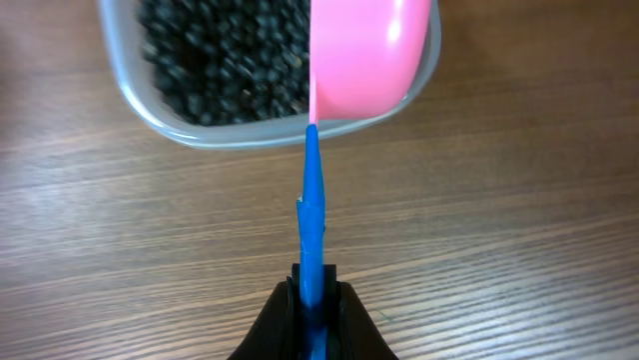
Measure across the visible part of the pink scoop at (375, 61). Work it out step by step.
Physical size ≈ 3.8 cm
Edge pixels: (311, 61), (418, 61)
Size in the image = 418 - 311 = 107 px
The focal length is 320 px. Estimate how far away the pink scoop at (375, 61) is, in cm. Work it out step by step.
Depth = focal length * physical size / size in the image = 320 * 3.8 / 107 = 11.4 cm
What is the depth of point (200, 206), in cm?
22.6
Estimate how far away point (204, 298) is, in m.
0.227
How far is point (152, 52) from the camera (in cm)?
16.1
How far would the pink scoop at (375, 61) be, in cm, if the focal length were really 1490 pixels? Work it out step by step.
Depth = focal length * physical size / size in the image = 1490 * 3.8 / 107 = 52.9 cm
